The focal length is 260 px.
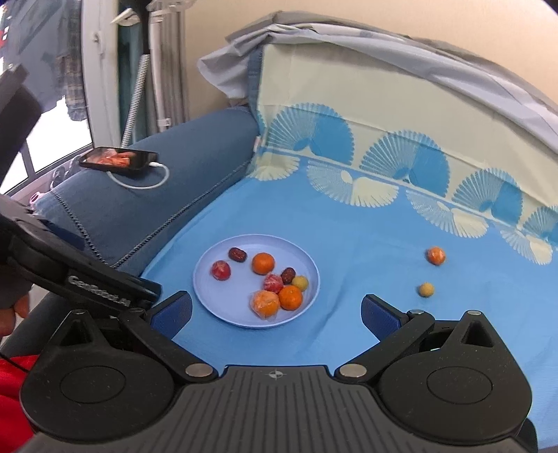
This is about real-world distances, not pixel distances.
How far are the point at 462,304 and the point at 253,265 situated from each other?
0.40 metres

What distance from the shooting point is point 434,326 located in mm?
79

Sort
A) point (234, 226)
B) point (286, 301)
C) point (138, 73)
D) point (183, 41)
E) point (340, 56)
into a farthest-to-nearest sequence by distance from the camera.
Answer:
point (183, 41), point (138, 73), point (340, 56), point (234, 226), point (286, 301)

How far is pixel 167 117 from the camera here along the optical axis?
85.7cm

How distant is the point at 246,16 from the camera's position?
2.436 feet

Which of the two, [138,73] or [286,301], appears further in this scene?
[138,73]

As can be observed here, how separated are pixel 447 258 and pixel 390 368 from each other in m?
0.55

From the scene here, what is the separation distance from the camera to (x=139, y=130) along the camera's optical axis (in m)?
0.85

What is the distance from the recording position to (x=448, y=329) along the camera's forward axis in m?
0.08

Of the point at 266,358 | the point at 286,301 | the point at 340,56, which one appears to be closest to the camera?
the point at 266,358

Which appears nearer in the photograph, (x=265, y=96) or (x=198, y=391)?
(x=198, y=391)

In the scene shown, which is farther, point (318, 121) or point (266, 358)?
point (318, 121)

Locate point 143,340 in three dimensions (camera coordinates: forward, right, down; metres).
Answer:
(0.066, -0.040, 0.032)

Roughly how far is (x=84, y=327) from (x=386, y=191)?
0.73m

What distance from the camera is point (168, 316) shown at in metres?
0.10

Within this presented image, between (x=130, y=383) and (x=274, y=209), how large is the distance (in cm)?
56.7

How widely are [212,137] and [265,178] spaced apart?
0.20 meters

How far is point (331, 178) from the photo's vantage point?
719 millimetres

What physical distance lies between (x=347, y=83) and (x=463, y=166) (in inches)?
16.21

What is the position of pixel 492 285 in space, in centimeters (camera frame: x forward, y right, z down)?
(41.1, 46.3, 11.1)

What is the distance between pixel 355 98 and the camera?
641mm

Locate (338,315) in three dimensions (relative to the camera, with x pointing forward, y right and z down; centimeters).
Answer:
(37.6, 9.4, 12.3)

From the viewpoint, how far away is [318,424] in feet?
0.13
